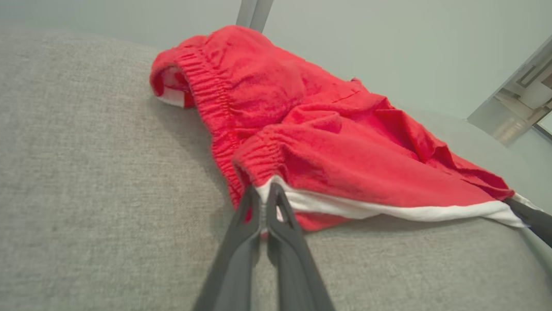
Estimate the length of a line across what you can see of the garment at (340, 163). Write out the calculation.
Physical size ≈ 23.4 cm
Endpoints: (151, 73), (456, 218)
Size in the image = √((456 - 151)² + (218 - 73)²) = 338 px
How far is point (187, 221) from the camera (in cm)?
12.1
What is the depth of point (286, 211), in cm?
9.0
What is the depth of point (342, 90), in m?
0.19
